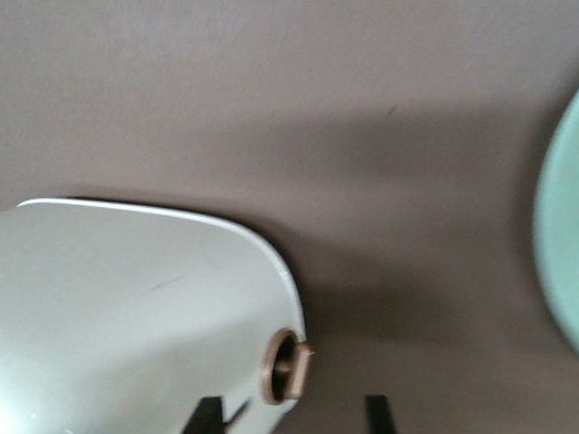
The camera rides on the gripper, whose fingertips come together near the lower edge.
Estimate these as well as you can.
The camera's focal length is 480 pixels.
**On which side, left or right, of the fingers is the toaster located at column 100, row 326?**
left

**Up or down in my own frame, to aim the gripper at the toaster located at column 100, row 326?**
up

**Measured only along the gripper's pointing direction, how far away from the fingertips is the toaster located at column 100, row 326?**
18 mm

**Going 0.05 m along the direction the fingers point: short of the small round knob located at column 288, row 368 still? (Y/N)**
Y

